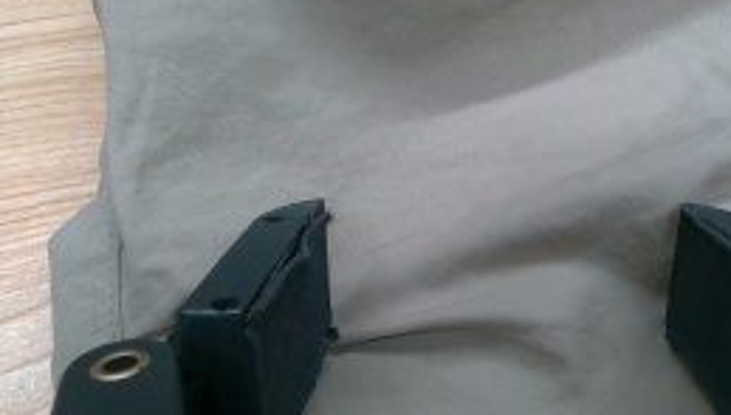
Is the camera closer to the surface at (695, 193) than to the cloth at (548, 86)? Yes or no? Yes
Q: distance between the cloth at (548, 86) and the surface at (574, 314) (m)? ~0.049 m
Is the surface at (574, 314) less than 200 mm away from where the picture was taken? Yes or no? Yes
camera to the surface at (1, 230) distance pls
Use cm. ~12.8 cm
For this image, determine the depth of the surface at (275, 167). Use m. ~0.113 m
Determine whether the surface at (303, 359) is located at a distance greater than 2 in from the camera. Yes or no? Yes
